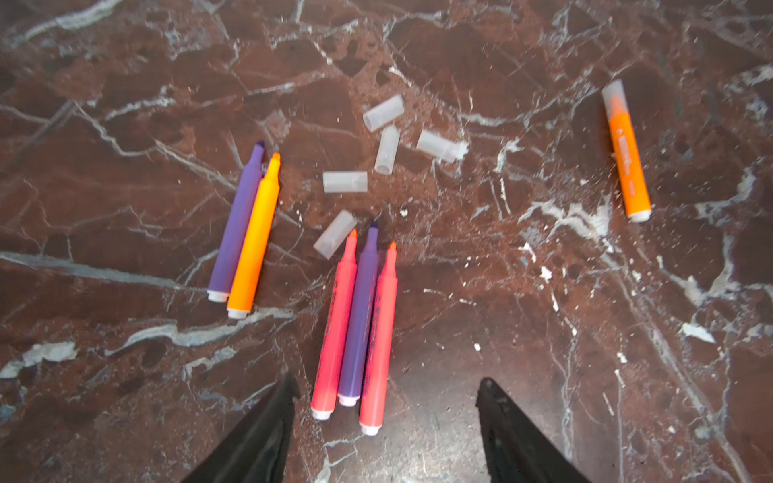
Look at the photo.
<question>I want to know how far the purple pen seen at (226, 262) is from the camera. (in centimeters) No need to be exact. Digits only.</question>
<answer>19</answer>
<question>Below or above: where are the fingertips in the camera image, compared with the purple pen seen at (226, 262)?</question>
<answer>below</answer>
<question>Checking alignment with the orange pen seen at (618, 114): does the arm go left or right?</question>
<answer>right</answer>
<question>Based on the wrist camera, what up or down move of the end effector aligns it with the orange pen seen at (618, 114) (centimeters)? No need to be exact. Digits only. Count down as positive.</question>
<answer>-7</answer>
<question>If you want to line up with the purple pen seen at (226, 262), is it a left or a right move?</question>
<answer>left</answer>
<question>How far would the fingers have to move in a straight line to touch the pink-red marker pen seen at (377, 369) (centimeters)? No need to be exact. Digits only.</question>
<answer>10</answer>
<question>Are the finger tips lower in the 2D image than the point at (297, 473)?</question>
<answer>no</answer>
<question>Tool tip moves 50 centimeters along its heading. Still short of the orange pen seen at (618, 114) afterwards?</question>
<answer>no</answer>
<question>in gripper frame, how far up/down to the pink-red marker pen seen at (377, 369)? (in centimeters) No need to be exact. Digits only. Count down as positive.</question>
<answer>7</answer>
